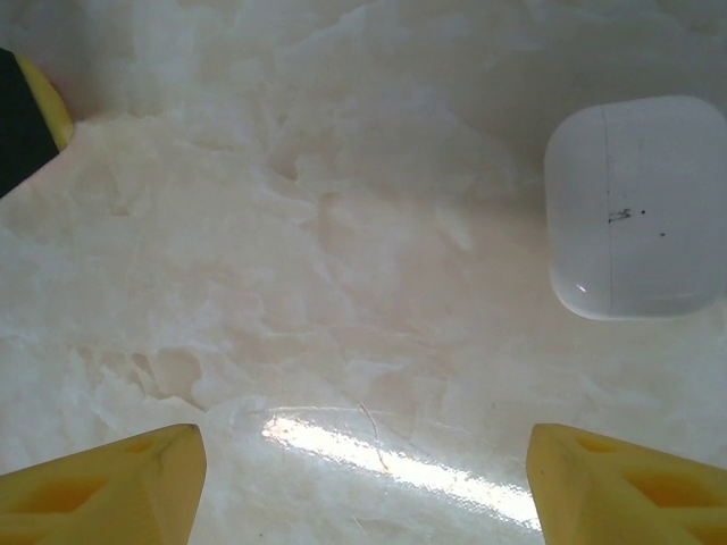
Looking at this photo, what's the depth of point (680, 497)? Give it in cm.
7
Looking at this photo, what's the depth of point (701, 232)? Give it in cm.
11
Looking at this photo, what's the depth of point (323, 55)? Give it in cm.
16
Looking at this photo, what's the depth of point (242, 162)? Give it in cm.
18
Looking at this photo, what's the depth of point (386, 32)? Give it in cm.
15
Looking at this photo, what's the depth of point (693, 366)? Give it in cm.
13
